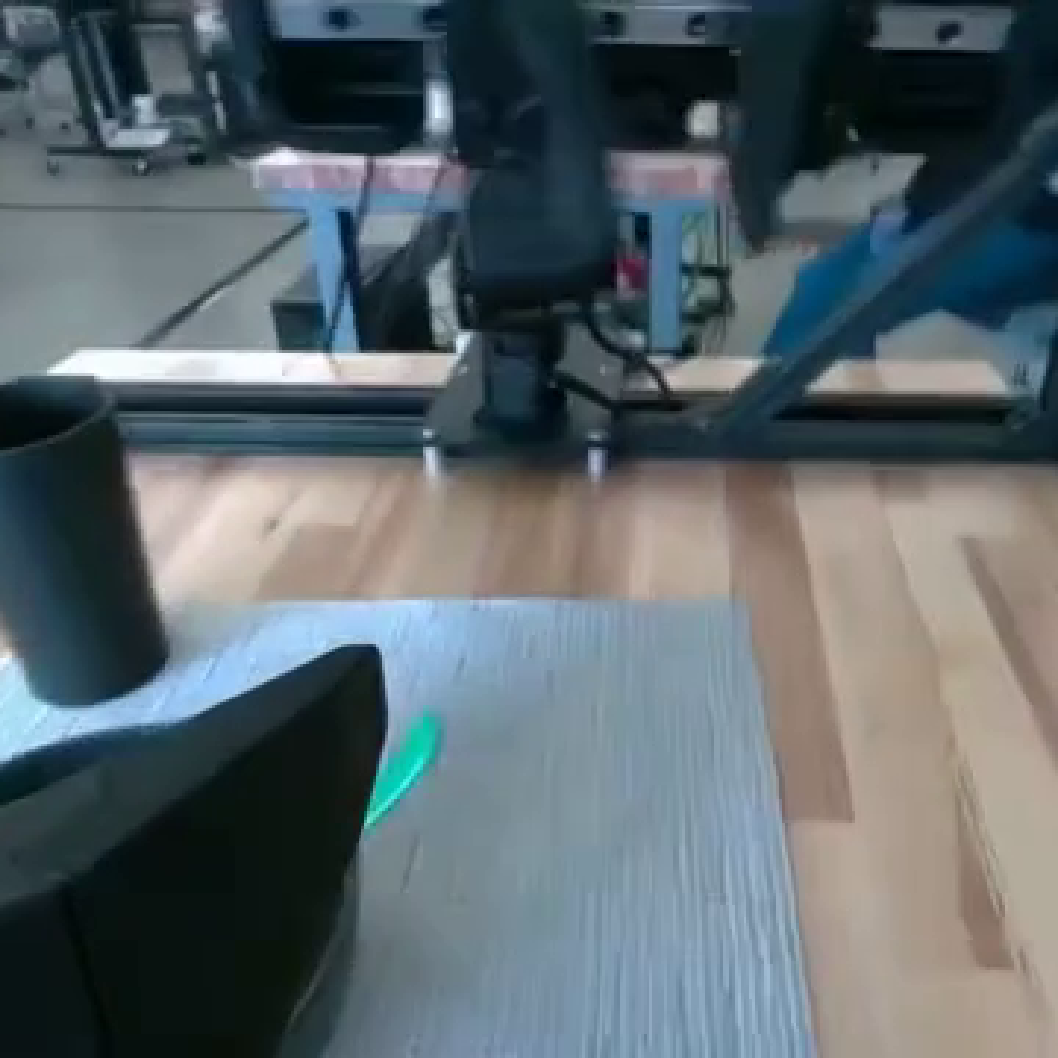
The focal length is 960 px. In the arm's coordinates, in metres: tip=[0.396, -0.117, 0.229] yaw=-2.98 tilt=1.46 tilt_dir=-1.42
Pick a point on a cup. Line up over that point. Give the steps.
Cup: at (57, 545)
Where the gripper would land: below the picture
Offset right in the picture: about -0.256 m
Offset up in the picture: about 0.256 m
Picture right, in the arm's axes = (cos(yaw), sin(yaw)) = (cos(-2.98), sin(-2.98)) = (-0.987, -0.161)
Picture up, in the arm's axes = (-sin(yaw), cos(yaw)) = (0.161, -0.987)
Move = offset right * picture right + offset up * picture up = -0.256 * (-0.987, -0.161) + 0.256 * (0.161, -0.987) = (0.294, -0.211) m
Target = tip + move = (0.396, -0.117) + (0.294, -0.211) = (0.690, -0.328) m
Length of the move = sqrt(0.294^2 + (-0.211)^2) = 0.362 m
Lined up to begin with (within 0.02 m)? 0.362 >= 0.02, so no
